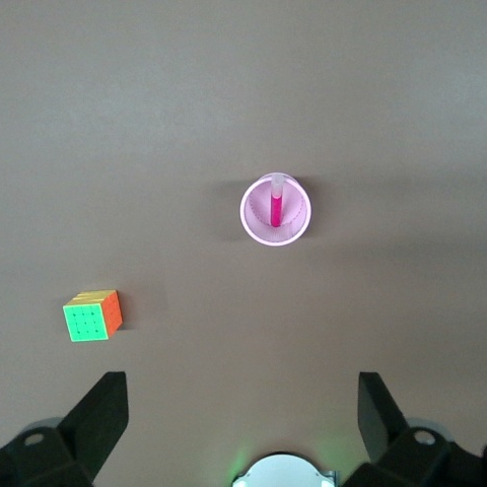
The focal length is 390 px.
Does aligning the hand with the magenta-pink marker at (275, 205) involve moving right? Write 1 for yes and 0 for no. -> 1
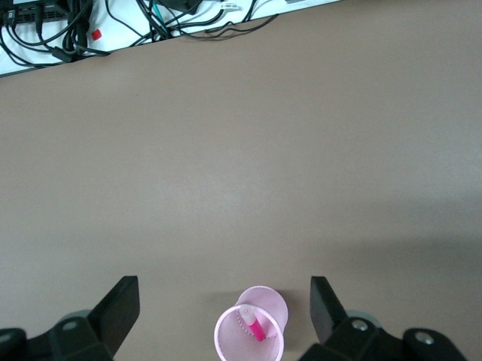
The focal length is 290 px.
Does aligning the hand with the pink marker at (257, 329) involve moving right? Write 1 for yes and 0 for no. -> 1
